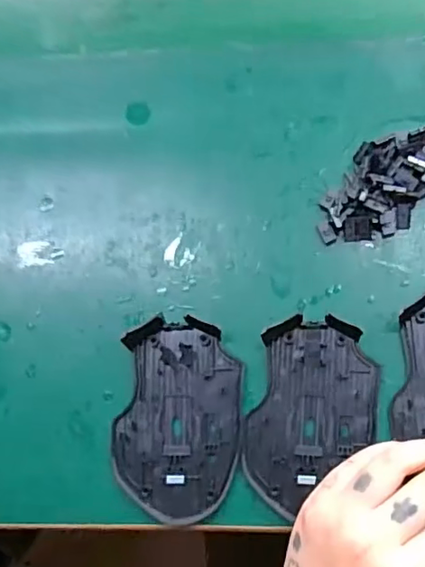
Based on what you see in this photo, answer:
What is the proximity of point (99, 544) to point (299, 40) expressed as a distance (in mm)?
983

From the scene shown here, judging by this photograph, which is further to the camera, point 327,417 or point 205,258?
point 205,258

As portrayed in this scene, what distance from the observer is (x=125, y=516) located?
1.042ft

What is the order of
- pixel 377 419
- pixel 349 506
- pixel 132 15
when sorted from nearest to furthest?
pixel 349 506 → pixel 377 419 → pixel 132 15

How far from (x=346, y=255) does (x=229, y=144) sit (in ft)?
0.34

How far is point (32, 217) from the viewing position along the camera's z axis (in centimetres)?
37.8

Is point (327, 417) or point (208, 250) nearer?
point (327, 417)

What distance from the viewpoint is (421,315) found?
310mm

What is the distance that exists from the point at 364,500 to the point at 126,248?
0.21 meters

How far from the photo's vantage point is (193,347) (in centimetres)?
33.5

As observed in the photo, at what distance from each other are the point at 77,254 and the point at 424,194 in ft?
0.71

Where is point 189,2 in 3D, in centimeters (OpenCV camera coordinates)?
(-1.2, -18.3, 40.2)

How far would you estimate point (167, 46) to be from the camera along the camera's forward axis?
0.39 m

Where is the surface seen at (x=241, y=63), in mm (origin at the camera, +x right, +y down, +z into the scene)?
(21, -137, 376)

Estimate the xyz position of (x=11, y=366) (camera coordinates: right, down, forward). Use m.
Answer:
(-0.121, 0.053, 0.356)

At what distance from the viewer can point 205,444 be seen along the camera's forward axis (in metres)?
0.32

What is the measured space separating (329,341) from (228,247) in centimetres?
8.5

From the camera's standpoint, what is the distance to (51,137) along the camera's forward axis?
39.2cm

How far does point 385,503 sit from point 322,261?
146mm

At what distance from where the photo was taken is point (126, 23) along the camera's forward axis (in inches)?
15.94

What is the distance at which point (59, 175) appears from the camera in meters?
0.38

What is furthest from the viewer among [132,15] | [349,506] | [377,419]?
[132,15]
